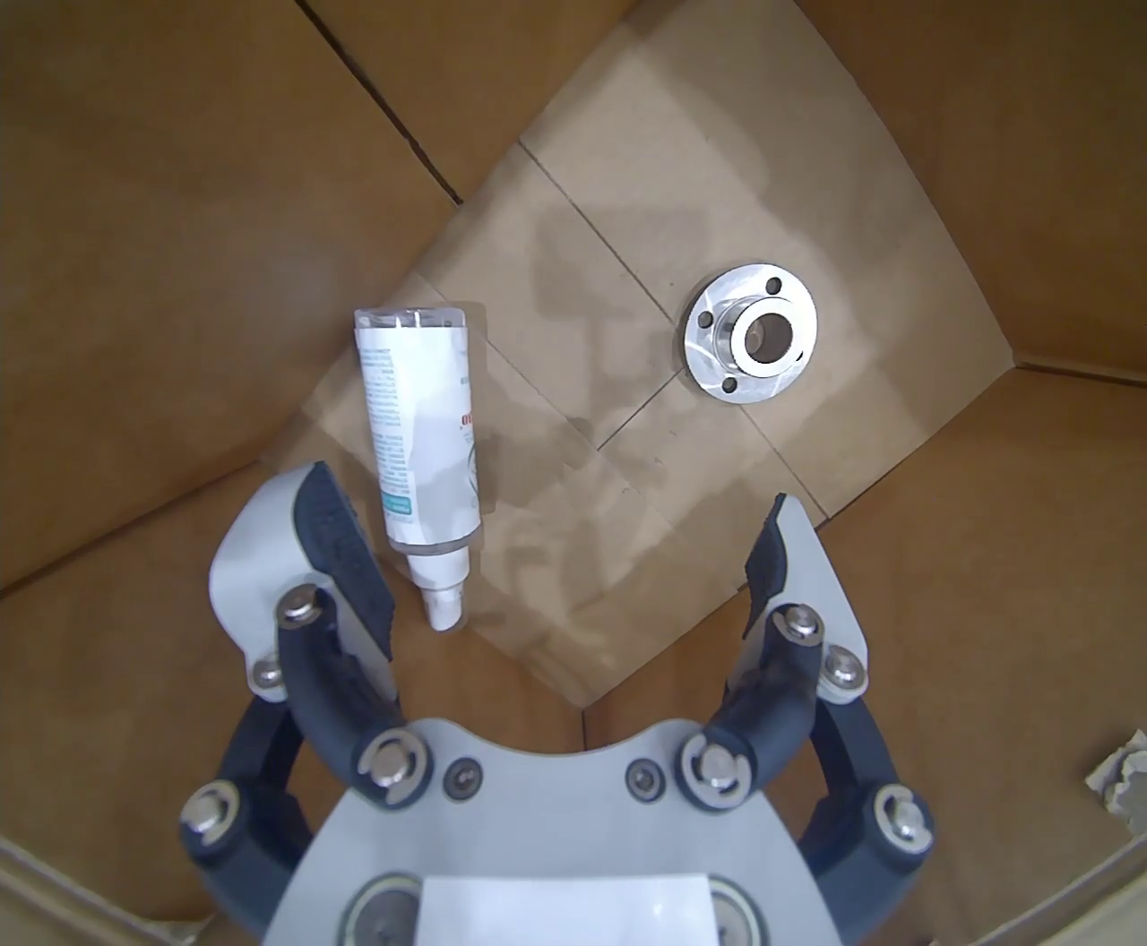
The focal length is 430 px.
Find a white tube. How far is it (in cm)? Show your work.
Location: (419, 433)
Opposite edges: (377, 472), (476, 466)
Apparent size = sqrt((476 - 377)^2 + (472 - 466)^2) = 99 px
Actual size ≈ 3.8 cm
Distance = focal length * actual size / apparent size = 430 * 3.8 / 99 = 16.5 cm
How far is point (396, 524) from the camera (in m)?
0.17
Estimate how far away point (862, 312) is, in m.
0.18
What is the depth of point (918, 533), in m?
0.17
